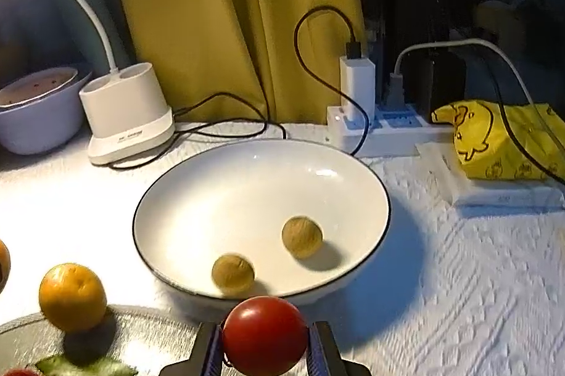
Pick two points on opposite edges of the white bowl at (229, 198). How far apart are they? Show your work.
Actual size ~ 17.4 cm
Edge pixels: (132, 227), (389, 218)
Size in the image = sqrt((389 - 132)**2 + (227 - 218)**2) = 257 px
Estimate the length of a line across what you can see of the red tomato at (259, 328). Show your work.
Actual size ~ 2.6 cm
Edge pixels: (246, 300), (282, 373)
Size in the image = sqrt((282 - 246)**2 + (373 - 300)**2) = 81 px
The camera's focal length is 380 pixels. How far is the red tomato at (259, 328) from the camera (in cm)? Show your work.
Distance from the camera = focal length * actual size / size in the image = 380 * 2.6 / 81 = 12.2 cm
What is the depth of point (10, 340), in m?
0.21
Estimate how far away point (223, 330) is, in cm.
11.9
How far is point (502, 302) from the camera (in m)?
0.21
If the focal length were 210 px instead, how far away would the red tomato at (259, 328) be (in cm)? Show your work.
Distance from the camera = focal length * actual size / size in the image = 210 * 2.6 / 81 = 6.7 cm
